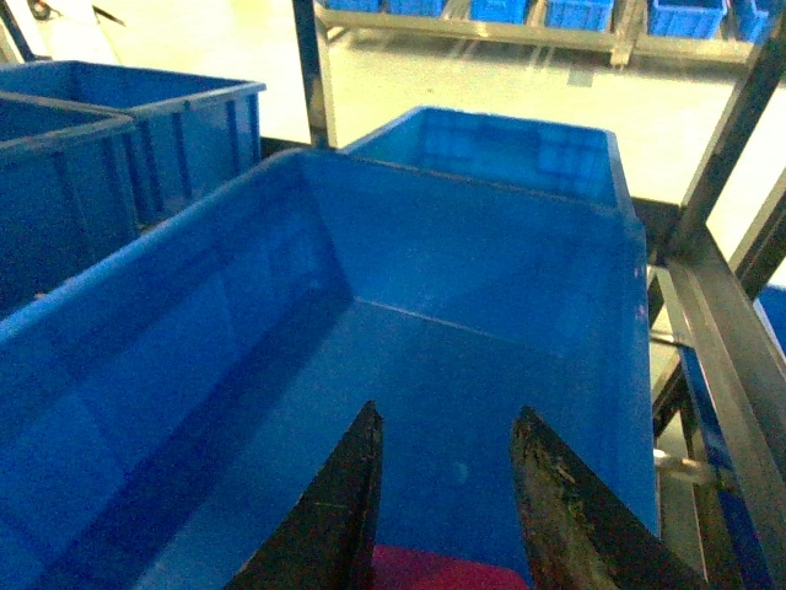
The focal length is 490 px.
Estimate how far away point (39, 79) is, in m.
0.960
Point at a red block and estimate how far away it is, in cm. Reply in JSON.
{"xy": [399, 568], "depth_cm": 8.0}
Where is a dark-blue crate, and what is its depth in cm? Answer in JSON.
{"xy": [238, 363], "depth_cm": 46.2}
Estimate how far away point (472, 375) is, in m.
0.473
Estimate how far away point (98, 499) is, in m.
0.333
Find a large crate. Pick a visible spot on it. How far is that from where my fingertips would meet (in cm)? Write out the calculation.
Where the fingertips would meet: at (443, 418), depth ≈ 10.1 cm
Large crate: at (566, 160), depth ≈ 82.0 cm
Forward = object depth - fingertip depth = 82.0 - 10.1 = 71.9 cm
Right of the fingertips ≈ 27.1 cm
Down from the fingertips ≈ -27.0 cm
Straight-line distance = √(forward² + right² + down²) = √(71.9² + 27.1² + (-27.0)²) = 81.4 cm
